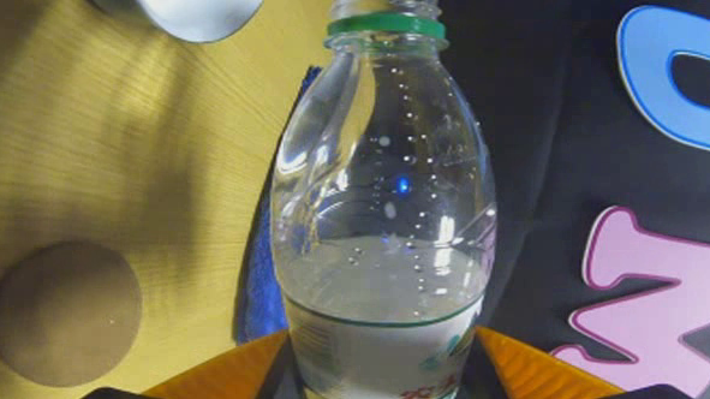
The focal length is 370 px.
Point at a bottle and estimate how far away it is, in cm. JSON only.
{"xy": [382, 168], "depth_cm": 8.8}
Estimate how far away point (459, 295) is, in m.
0.097
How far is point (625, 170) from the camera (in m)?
0.387
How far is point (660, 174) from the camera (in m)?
0.368
